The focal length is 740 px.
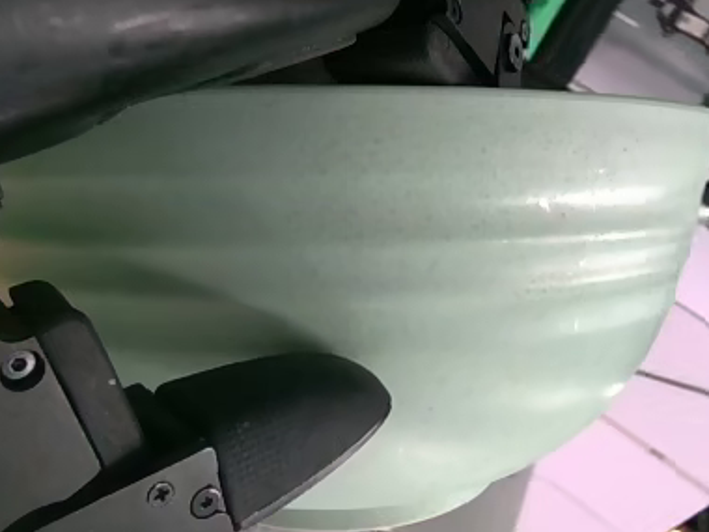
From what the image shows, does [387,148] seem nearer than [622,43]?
Yes

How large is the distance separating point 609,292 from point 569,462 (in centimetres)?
224.6

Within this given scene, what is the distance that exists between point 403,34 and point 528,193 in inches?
1.17

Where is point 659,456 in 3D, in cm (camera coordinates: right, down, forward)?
(87.0, 54.4, 204.6)

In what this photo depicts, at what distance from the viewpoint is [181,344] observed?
0.351ft

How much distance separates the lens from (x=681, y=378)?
191.7 cm

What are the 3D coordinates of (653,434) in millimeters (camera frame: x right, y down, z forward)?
(844, 475, 2020)

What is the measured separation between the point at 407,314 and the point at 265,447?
1.14 inches

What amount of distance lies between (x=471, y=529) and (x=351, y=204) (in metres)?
1.414

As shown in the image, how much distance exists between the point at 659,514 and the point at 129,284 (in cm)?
234.9

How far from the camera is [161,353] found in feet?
0.355

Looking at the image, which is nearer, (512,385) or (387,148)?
(387,148)

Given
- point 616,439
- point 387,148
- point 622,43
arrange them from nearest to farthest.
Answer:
point 387,148, point 622,43, point 616,439

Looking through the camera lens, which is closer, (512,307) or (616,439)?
(512,307)

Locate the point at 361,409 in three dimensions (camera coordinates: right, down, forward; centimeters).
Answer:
(0.1, 1.8, 9.6)

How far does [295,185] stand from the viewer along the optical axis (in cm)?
9.4

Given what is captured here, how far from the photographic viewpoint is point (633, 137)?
0.098 meters

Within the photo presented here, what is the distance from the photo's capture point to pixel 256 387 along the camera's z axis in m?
0.089

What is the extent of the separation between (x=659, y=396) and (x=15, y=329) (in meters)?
2.117

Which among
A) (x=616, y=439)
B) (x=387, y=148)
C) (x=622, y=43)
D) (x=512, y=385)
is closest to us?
(x=387, y=148)

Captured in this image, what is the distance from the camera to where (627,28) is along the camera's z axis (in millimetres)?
1404

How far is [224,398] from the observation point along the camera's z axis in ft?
0.284

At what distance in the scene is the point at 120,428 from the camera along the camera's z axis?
0.076 metres
